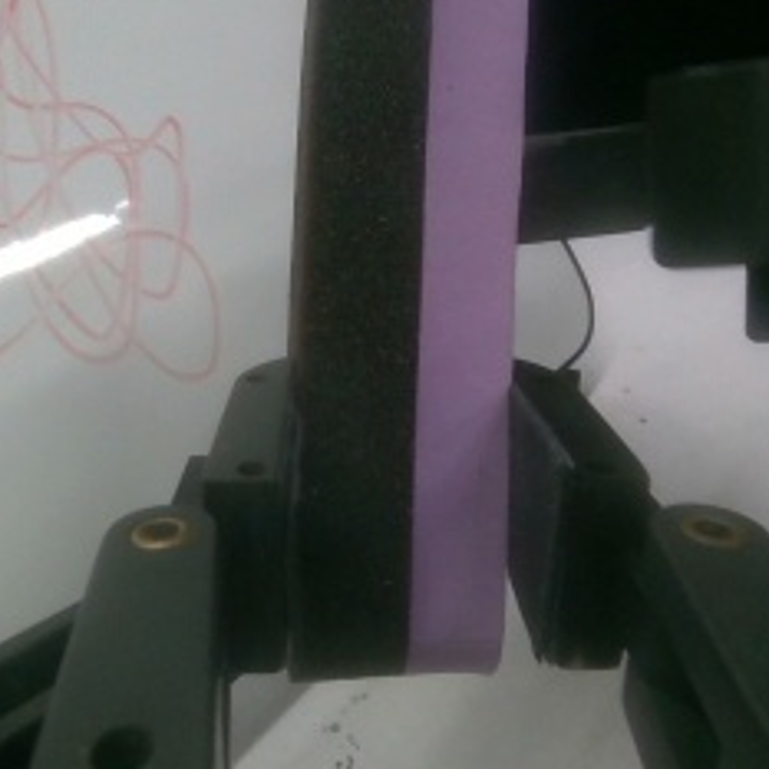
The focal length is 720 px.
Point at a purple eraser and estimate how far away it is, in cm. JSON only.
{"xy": [414, 308], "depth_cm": 8.2}
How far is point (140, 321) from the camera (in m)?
0.204
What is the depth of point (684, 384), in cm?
33.5
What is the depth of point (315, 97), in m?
0.082
